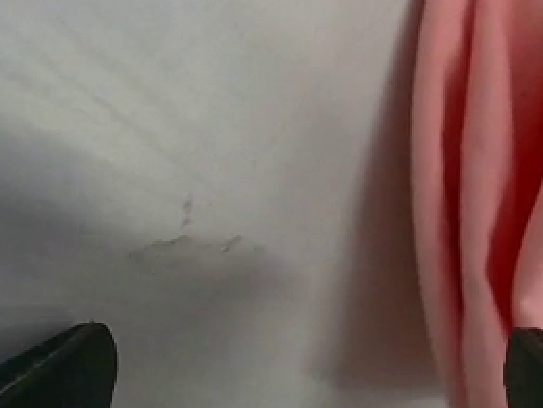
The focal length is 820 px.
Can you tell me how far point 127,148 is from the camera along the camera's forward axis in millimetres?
146

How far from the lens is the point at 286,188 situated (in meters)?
0.184

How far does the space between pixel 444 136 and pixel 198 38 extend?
0.268ft

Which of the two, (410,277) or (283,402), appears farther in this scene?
(410,277)

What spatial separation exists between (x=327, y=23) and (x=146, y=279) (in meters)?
0.068

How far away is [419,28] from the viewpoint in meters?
0.207

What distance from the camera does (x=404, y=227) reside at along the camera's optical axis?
231 mm

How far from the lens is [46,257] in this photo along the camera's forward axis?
0.456 feet

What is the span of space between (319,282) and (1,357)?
0.291 feet

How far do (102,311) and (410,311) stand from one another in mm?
124

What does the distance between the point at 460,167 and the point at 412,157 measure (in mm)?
13

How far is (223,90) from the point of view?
16.0 centimetres

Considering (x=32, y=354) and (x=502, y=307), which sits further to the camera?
(x=502, y=307)

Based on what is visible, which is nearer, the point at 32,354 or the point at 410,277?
the point at 32,354

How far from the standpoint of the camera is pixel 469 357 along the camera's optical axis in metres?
0.193

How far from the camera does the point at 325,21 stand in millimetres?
178

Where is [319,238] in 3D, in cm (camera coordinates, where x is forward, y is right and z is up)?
(19.9, 1.2, -0.9)

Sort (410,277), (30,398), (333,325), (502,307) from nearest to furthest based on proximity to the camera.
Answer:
(30,398) → (502,307) → (333,325) → (410,277)

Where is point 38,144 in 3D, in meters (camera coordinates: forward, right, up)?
(0.132, -0.036, 0.009)

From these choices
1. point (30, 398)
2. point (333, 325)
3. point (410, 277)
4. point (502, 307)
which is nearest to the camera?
point (30, 398)

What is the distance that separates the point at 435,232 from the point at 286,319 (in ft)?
0.147

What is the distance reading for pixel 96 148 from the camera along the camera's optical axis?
141 mm

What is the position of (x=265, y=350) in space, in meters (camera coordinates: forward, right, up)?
(0.196, -0.001, -0.035)
